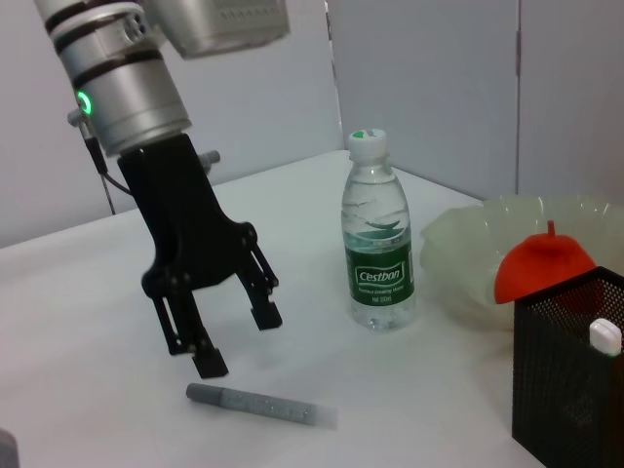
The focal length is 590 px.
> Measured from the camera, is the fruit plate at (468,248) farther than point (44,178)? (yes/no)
No.
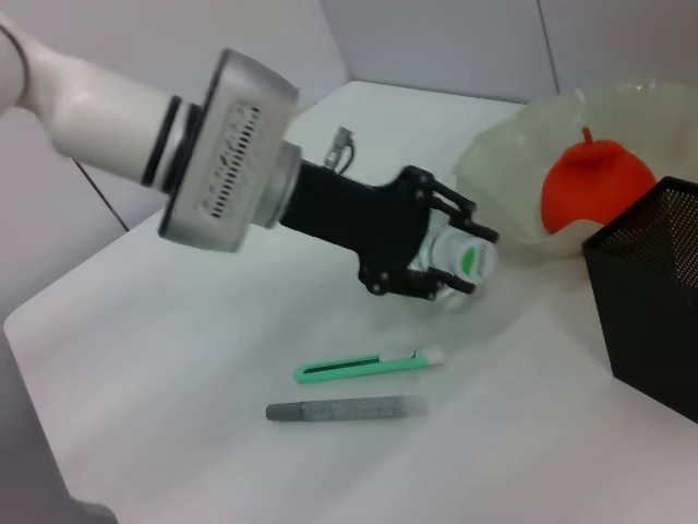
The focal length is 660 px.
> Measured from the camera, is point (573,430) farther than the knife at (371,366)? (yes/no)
No.
